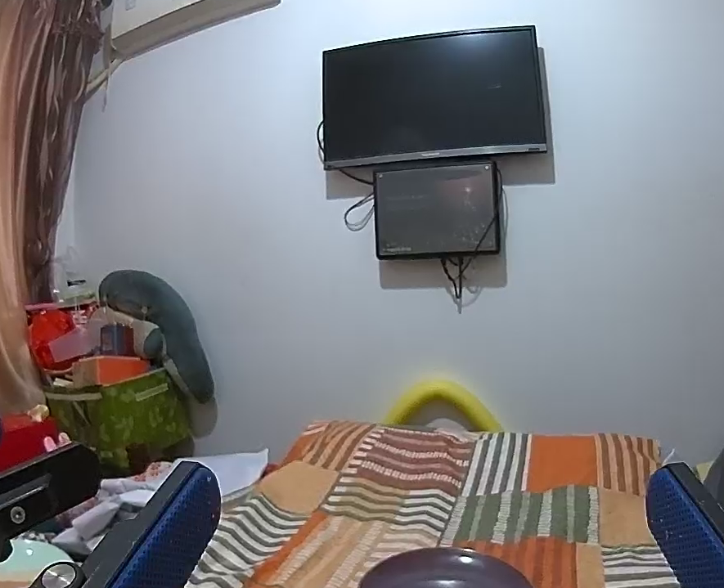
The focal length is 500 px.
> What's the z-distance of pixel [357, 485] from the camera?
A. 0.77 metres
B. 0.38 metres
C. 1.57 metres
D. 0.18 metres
A.
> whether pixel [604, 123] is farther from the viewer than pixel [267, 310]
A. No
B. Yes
A.
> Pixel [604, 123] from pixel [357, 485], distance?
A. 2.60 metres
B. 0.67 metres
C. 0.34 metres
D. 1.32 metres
D.
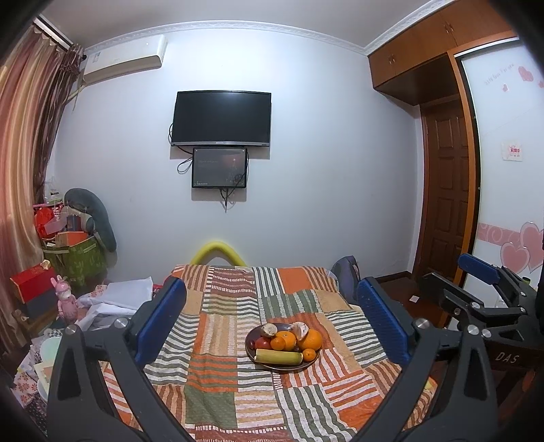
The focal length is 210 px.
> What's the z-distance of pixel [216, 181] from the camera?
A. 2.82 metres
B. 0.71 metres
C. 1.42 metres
C.
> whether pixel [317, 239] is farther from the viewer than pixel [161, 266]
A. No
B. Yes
B.
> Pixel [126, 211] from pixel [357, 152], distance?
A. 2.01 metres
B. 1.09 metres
A.
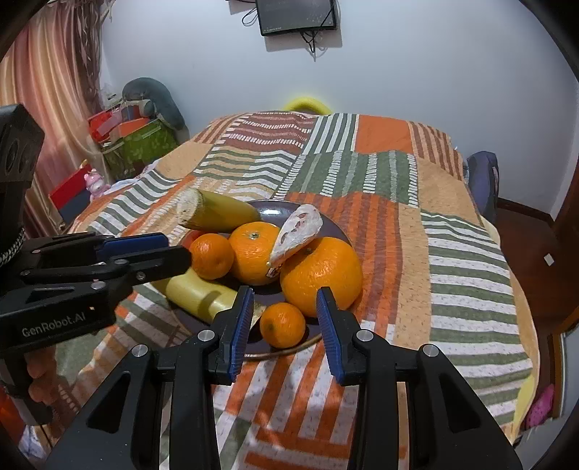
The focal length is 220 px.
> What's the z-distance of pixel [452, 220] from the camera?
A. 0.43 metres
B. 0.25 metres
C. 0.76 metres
B.
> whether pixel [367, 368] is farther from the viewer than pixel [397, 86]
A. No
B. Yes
A.
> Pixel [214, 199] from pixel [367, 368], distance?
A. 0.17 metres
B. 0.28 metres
A.
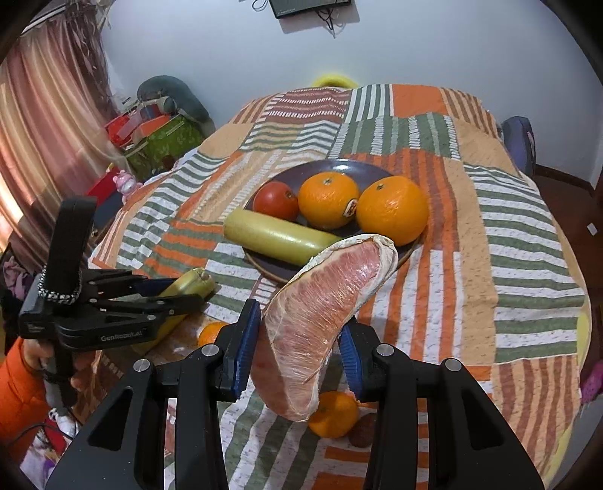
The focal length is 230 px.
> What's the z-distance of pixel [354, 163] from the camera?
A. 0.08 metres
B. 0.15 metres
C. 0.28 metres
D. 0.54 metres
C.
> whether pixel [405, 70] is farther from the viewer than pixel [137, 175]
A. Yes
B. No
B.
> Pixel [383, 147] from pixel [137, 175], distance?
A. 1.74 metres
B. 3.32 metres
A.
